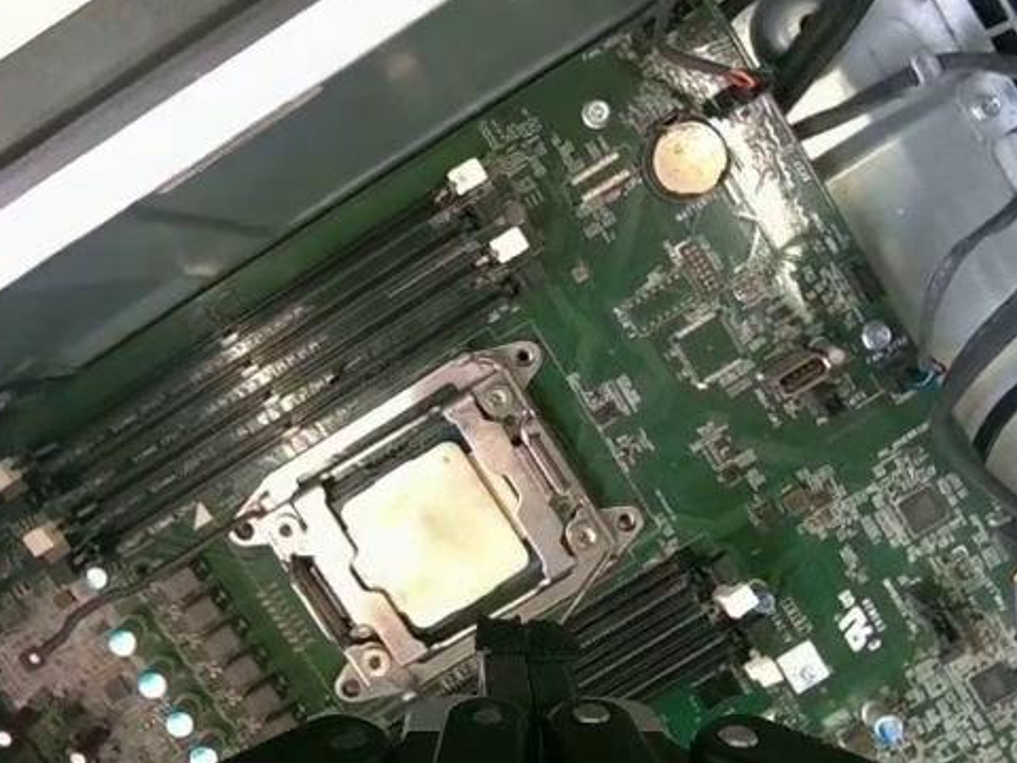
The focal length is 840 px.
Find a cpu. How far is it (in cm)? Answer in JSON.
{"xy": [429, 535], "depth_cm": 23.6}
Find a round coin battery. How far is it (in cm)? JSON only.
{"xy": [687, 153], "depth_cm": 22.9}
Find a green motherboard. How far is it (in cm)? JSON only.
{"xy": [732, 348], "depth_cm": 24.0}
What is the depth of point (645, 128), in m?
0.234
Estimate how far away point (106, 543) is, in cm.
24.1
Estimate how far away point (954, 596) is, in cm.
24.7
